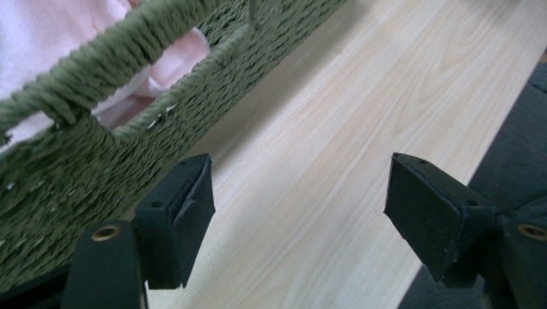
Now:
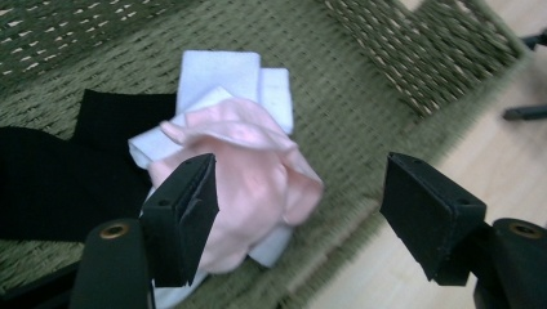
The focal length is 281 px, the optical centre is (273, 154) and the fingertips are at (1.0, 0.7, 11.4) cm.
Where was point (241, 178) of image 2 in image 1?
[76, 27]
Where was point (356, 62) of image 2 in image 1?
out of view
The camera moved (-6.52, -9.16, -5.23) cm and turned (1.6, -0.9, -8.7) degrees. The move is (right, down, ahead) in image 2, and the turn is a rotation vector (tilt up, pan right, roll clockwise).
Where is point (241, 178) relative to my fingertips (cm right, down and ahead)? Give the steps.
In image 1: (76, 27)
Lens distortion: small
Without the rotation = (76, 27) rotated by (-1.6, 0.9, 8.7) degrees = (105, 10)
Disparity in y = 10 - 178 = -168 px
Pixels from centre = 10 - 154 = -144 px
Depth = (focal length · move down - pixels from centre · move ahead) / disparity = (281 · (-9.16) - (-144) · (-5.23)) / (-168) = (-2573.96 - 753.12) / (-168) = -3327.08 / (-168) = 19.8 cm
Right of the camera = (x - centre x) · depth / focal length = (241 - 273) · 19.8 / 281 = -2.3 cm
Down from the camera = (y - centre y) · depth / focal length = (178 - 154) · 19.8 / 281 = 1.7 cm
From the fingertips = (right, down, depth) - fingertips = (-2.3, 1.7, 19.8) - (1.0, 0.7, 11.4) = (-3.3, 1.0, 8.4) cm
Between the fingers? no
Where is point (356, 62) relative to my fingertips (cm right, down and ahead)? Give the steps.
In image 1: out of view, so can't triangulate
Depth ≈ 30.3 cm
Right of the camera = (x - centre x) · depth / focal length = (356 - 273) · 30.3 / 281 = 8.9 cm
Down from the camera = (y - centre y) · depth / focal length = (62 - 154) · 30.3 / 281 = -9.9 cm
From the fingertips = (right, down, depth) - fingertips = (8.9, -9.9, 30.3) - (1.0, 0.7, 11.4) = (7.9, -10.6, 18.9) cm
Between the fingers? no
